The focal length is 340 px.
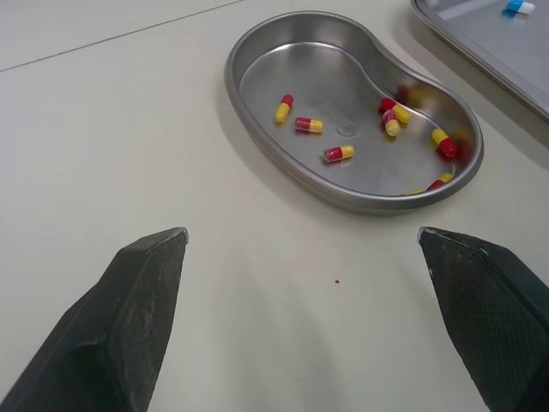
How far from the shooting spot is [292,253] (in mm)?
184

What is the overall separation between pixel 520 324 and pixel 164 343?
7.5 cm

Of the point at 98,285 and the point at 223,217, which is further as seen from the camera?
the point at 223,217

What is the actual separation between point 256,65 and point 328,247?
0.158m

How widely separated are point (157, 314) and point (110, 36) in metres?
0.309

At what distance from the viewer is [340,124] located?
0.768 feet

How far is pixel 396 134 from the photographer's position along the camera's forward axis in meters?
0.223

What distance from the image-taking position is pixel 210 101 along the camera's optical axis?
0.246 m

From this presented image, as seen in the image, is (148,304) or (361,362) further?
(361,362)

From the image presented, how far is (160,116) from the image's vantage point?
236mm

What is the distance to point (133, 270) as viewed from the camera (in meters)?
0.068

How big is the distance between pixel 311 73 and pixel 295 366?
0.670 feet

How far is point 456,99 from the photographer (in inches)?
8.11

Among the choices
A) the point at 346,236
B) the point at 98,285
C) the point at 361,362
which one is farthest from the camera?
the point at 346,236

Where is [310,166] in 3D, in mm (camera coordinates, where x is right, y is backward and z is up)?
(20, -216, 27)

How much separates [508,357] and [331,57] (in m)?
0.244

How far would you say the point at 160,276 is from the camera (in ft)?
0.261

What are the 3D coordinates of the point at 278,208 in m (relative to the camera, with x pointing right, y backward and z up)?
(0.000, -0.198, 0.000)

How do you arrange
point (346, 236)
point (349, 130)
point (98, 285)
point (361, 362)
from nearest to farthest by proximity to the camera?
point (98, 285) → point (361, 362) → point (346, 236) → point (349, 130)

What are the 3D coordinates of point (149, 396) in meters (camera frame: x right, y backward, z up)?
(-0.027, -0.071, -0.040)

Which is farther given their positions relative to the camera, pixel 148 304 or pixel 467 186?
pixel 467 186

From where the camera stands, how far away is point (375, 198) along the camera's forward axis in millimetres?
174

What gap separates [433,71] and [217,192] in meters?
0.192
